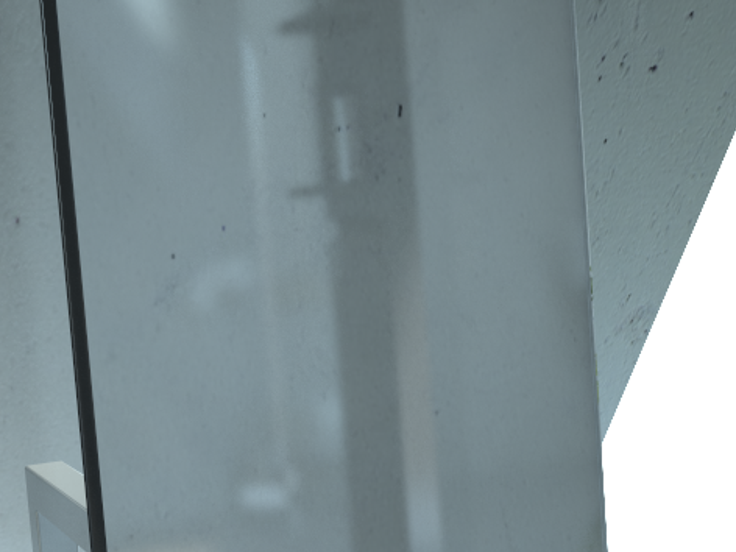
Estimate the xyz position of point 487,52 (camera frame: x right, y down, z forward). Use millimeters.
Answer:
(156, -295, 1865)

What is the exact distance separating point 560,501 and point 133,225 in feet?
2.34

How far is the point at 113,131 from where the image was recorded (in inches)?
64.9

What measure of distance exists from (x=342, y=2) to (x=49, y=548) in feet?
4.54

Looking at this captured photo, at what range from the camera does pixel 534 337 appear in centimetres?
190

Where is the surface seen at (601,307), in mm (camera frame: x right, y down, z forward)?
(314, 44, 1917)

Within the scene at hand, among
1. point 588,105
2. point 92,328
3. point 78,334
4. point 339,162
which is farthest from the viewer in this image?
point 588,105

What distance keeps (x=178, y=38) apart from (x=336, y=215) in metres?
0.30

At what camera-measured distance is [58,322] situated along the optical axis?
42cm

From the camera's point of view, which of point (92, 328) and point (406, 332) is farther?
point (406, 332)

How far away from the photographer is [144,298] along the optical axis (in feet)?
5.47

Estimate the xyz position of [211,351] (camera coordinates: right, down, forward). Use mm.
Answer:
(-194, 94, 1705)

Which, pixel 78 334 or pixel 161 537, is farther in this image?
pixel 161 537

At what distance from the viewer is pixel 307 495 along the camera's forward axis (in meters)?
1.76

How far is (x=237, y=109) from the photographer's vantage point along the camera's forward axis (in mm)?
1715

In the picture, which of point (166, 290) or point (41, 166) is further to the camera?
point (166, 290)

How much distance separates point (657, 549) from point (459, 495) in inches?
10.5

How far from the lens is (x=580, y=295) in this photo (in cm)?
193

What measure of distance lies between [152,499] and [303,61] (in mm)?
579

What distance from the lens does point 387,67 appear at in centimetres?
180

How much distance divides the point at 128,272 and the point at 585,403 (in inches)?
26.7

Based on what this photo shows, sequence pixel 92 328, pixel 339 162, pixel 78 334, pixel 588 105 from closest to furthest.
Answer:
pixel 78 334 → pixel 92 328 → pixel 339 162 → pixel 588 105

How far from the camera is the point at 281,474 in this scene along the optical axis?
1748 mm
